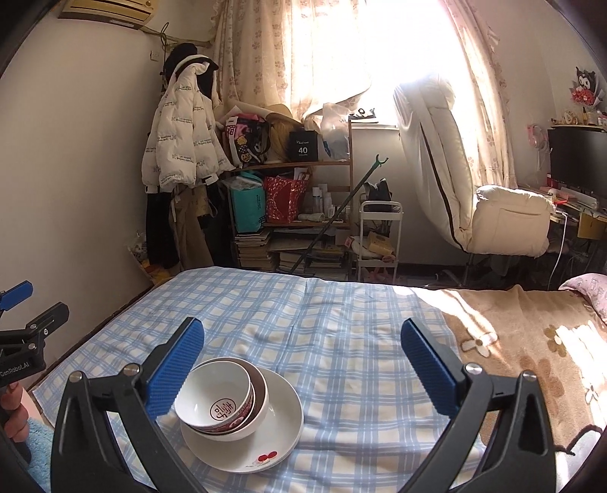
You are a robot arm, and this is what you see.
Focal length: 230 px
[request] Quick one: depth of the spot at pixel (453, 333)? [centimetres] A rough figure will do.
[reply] The depth is 39 centimetres.
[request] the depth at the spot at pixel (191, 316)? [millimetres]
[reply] The depth is 511 millimetres.
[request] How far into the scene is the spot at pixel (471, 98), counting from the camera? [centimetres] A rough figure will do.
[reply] Estimated at 82 centimetres.
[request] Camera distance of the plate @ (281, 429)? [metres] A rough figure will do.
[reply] Roughly 0.26 metres.
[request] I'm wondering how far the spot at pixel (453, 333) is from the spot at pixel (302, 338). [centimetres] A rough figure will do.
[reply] That's roughly 32 centimetres.
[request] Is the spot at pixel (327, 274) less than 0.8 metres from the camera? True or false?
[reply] false
